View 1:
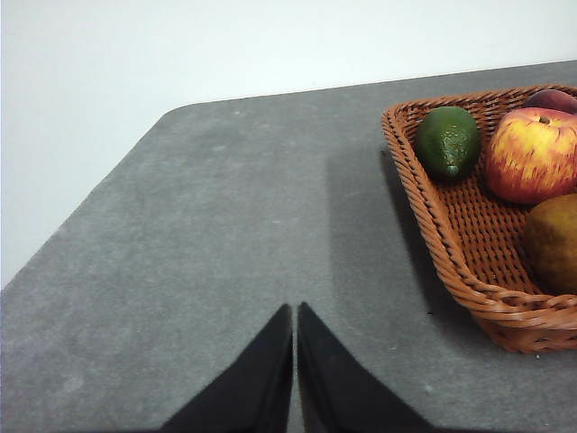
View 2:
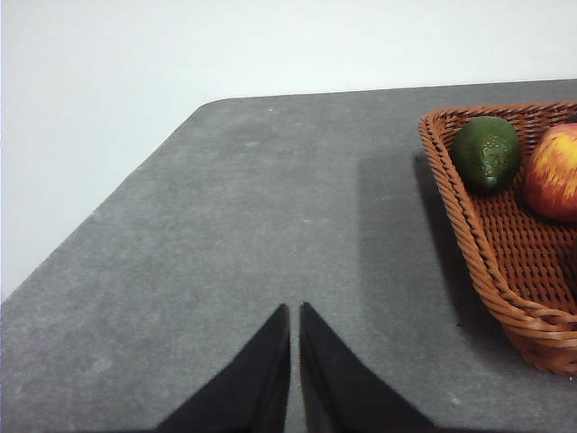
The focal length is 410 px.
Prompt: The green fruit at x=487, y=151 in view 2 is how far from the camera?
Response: 341 mm.

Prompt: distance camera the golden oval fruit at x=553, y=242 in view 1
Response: 240 mm.

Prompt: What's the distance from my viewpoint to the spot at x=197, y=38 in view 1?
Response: 671 mm.

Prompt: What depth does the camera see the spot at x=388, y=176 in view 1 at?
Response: 417 mm.

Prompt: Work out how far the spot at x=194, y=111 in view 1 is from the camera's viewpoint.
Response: 720 mm.

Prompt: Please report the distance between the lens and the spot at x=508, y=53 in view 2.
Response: 649 mm.

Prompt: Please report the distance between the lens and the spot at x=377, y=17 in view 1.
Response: 644 mm.

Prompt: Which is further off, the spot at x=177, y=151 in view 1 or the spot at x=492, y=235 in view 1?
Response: The spot at x=177, y=151 in view 1.

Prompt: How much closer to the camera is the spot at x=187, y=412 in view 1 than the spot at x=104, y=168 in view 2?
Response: 753 mm.

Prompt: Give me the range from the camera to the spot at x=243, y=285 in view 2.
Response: 311 mm.

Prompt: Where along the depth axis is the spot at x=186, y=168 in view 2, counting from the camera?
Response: 498 mm.

